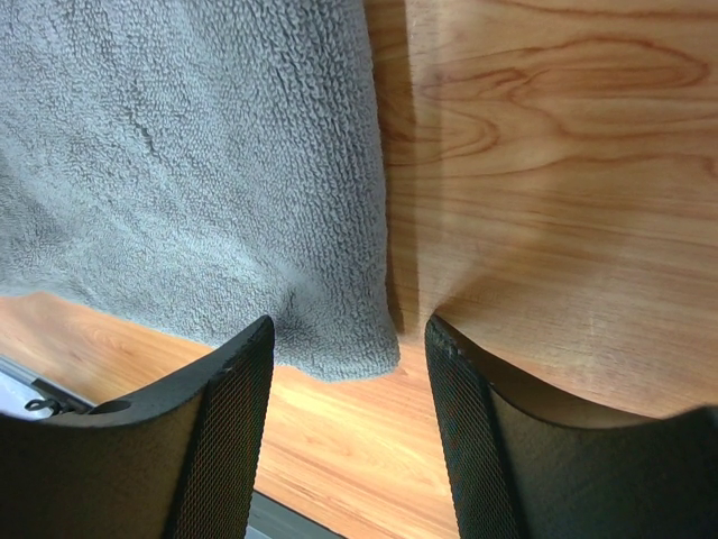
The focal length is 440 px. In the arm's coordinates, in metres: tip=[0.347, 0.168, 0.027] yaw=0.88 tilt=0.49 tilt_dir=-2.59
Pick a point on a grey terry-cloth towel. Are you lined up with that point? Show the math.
Grey terry-cloth towel: at (193, 176)
Where the gripper would land: (351, 327)
Gap right in the picture ≈ -0.055 m
Gap up in the picture ≈ 0.045 m
Picture right, in the arm's axes = (cos(yaw), sin(yaw)) = (cos(0.88), sin(0.88)) = (0.637, 0.771)
Picture up, in the arm's axes = (-sin(yaw), cos(yaw)) = (-0.771, 0.637)
Move = gap right × picture right + gap up × picture up = -0.055 × (0.637, 0.771) + 0.045 × (-0.771, 0.637) = (-0.070, -0.014) m
New position = tip + move = (0.347, 0.168) + (-0.070, -0.014) = (0.277, 0.154) m
Distance to move = √((-0.070)² + (-0.014)²) = 0.071 m
Lined up (within 0.02 m)? 0.071 ≥ 0.02, so no
